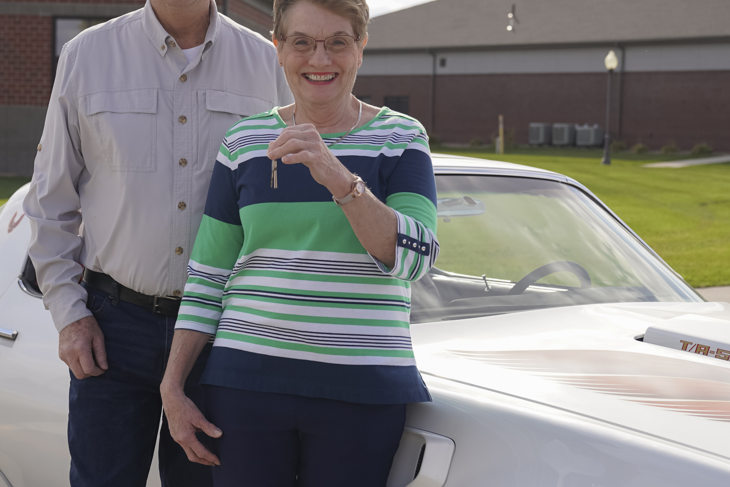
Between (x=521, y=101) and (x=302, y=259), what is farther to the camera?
(x=521, y=101)

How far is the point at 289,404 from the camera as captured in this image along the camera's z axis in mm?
2321

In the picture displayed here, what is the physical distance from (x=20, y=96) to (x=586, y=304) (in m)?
19.0

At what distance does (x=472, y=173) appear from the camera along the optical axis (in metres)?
3.62

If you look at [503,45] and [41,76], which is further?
[503,45]

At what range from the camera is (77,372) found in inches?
107

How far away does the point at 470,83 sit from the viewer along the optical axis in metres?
45.9

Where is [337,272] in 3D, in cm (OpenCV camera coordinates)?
(-6, 6, 233)

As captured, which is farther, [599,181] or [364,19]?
[599,181]

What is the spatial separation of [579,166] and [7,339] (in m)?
27.1

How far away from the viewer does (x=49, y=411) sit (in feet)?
11.0

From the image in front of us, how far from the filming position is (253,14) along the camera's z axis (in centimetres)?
2174

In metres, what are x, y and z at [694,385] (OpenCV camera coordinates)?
(0.76, 0.33, 2.57)

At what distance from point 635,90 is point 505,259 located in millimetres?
40696

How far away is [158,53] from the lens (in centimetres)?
277

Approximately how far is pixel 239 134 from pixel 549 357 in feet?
3.20

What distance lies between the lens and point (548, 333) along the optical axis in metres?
3.08

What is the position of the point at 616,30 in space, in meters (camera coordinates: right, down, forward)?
(9.65, -8.20, 42.87)

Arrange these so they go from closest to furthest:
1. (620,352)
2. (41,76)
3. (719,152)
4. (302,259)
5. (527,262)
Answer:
(302,259), (620,352), (527,262), (41,76), (719,152)

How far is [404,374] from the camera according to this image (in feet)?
7.77

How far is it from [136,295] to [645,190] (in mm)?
20942

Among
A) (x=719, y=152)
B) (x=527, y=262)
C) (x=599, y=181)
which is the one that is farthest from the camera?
(x=719, y=152)

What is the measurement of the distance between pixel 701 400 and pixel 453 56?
44.7 m
